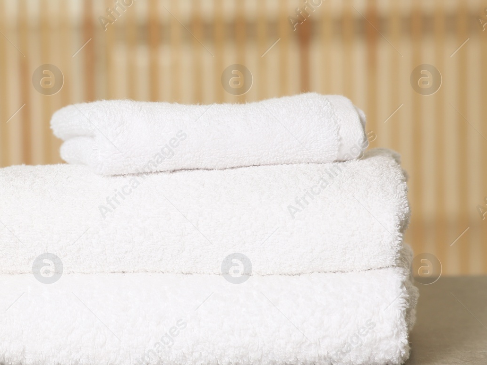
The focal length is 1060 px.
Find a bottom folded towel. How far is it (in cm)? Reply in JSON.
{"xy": [198, 320], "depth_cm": 81.8}
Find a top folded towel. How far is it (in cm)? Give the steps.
Position in the image: (209, 134)
Edges: (57, 136), (363, 130)
Span in the image = √((363 - 57)² + (136 - 130)²) = 306 px
Actual span ≈ 24.2 cm
Depth = focal length · actual span / span in the image = 1060 · 24.2 / 306 = 83.8 cm
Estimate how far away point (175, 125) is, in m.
0.830
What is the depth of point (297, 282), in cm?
82.2
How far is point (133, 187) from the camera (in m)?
0.833
